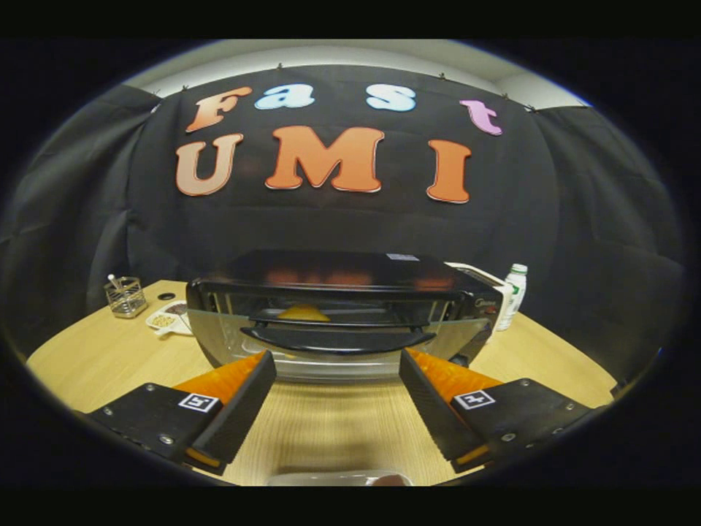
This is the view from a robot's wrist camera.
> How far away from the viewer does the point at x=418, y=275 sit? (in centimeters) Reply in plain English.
The point at x=418, y=275 lies at roughly 28.9 centimetres from the camera.
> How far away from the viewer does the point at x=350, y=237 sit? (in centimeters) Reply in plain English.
The point at x=350, y=237 lies at roughly 79.8 centimetres from the camera.
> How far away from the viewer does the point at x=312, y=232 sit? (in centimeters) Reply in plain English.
The point at x=312, y=232 lies at roughly 79.1 centimetres from the camera.
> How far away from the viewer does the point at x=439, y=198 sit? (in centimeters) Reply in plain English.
The point at x=439, y=198 lies at roughly 77.4 centimetres from the camera.
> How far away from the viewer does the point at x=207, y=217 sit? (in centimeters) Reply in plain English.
The point at x=207, y=217 lies at roughly 76.3 centimetres from the camera.
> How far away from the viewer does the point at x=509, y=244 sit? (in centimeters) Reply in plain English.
The point at x=509, y=244 lies at roughly 78.4 centimetres from the camera.
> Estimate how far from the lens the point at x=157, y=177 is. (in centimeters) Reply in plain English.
Along the camera's viewing axis, the point at x=157, y=177 is 68.9 centimetres out.
